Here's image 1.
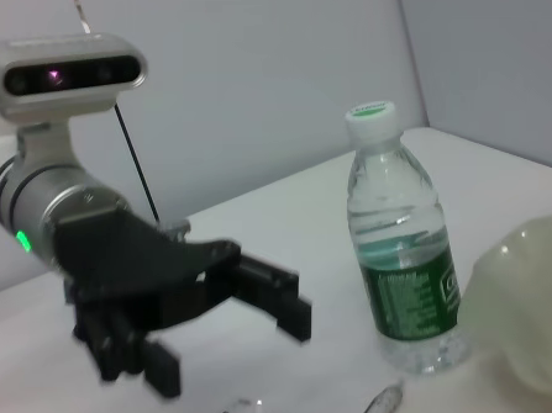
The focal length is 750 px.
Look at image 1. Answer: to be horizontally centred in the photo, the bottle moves left.
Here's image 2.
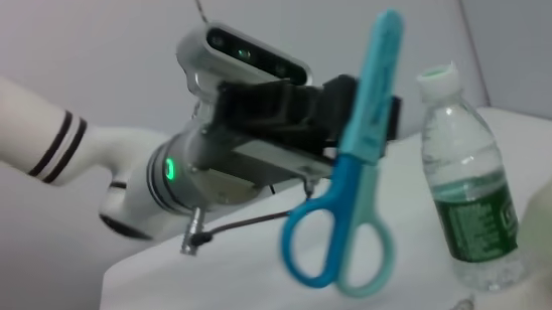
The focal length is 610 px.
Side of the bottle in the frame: right.
